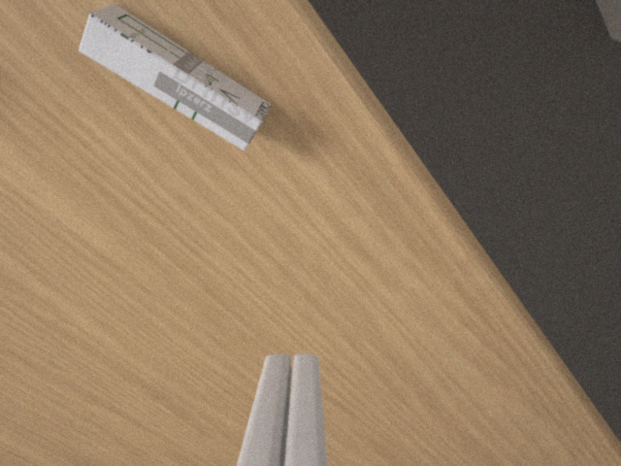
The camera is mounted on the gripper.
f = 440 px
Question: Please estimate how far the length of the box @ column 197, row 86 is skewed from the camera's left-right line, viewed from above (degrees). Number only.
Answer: 33

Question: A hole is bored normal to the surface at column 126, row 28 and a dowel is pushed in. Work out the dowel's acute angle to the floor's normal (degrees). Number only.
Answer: 90

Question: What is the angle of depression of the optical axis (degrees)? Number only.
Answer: 54

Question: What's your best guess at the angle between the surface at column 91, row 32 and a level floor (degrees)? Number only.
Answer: 1

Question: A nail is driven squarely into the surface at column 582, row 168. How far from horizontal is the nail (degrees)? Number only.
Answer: 90

